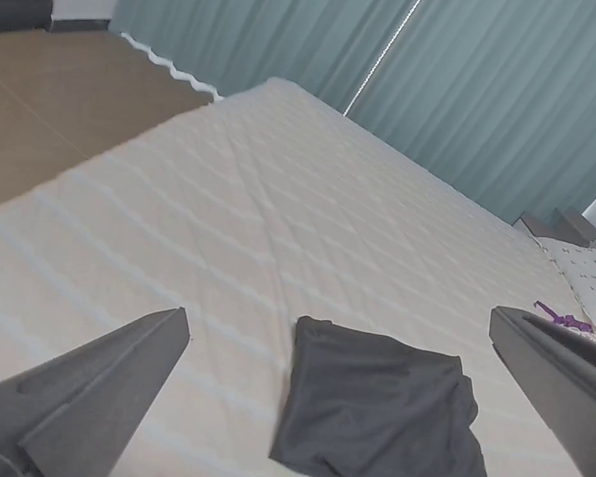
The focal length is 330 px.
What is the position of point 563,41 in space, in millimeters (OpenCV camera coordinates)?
(1421, -979, 1204)

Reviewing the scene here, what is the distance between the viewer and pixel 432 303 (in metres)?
0.704

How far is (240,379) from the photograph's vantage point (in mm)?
396

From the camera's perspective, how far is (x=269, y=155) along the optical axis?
0.814 metres

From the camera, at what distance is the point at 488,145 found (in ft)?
5.405

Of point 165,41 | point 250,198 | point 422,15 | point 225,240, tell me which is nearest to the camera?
point 225,240

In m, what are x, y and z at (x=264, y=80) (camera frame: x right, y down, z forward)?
(-0.210, -0.895, 1.748)

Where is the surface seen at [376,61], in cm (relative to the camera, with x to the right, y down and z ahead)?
(40.9, -92.2, 153.7)

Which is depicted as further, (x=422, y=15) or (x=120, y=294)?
(x=422, y=15)

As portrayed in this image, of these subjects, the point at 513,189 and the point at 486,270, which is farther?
the point at 513,189

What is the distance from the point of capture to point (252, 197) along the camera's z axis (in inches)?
25.65

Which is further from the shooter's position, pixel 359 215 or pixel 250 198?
pixel 359 215

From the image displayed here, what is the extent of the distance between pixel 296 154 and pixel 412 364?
0.607 m

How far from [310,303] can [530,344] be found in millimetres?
475

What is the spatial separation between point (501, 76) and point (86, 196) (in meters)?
1.872

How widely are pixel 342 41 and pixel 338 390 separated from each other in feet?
5.431

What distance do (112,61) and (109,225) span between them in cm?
164.3

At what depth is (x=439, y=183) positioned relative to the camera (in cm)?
142.6

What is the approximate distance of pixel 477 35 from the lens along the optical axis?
132.4 cm

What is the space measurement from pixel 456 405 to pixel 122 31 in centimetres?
247.3

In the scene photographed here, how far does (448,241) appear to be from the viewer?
3.272ft

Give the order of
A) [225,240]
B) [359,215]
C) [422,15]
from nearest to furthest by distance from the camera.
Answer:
[225,240] < [359,215] < [422,15]

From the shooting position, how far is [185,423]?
33.1 centimetres
